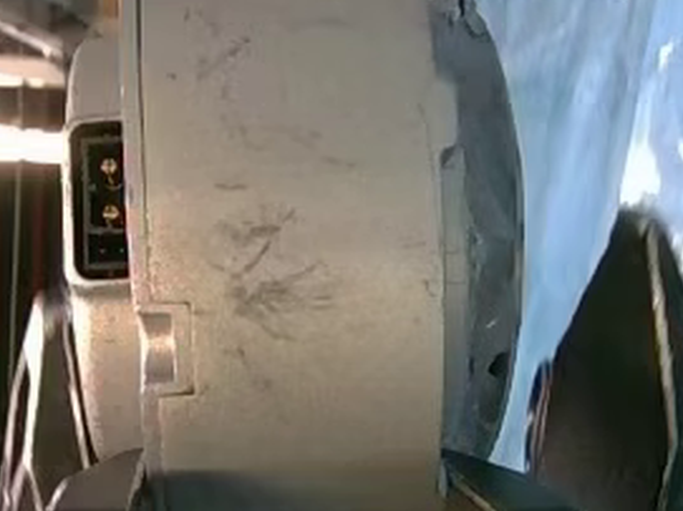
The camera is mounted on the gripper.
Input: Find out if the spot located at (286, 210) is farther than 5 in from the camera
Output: No.
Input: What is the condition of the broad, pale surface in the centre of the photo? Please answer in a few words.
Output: Scuffed and marked.
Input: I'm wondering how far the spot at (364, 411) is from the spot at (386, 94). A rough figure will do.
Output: 1 in.
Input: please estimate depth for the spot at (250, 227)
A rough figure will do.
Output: 3 in.
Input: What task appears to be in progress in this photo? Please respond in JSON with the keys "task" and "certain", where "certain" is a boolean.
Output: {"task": "gripping or approaching a large rounded object with the gripper", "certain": false}
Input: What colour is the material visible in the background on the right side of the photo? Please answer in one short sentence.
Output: The material is light blue.
